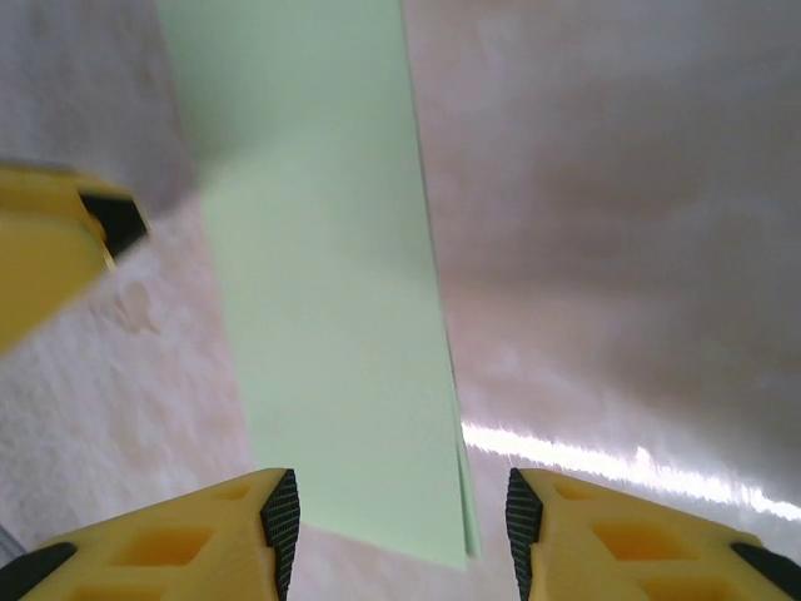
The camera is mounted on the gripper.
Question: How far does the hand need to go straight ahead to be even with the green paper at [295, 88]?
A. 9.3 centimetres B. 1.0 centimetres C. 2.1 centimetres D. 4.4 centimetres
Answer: A

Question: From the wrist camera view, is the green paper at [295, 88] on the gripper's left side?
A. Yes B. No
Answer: A

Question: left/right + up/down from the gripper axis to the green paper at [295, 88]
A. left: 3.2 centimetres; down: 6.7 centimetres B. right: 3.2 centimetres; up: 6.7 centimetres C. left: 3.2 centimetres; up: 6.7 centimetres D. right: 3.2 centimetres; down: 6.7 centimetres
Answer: C

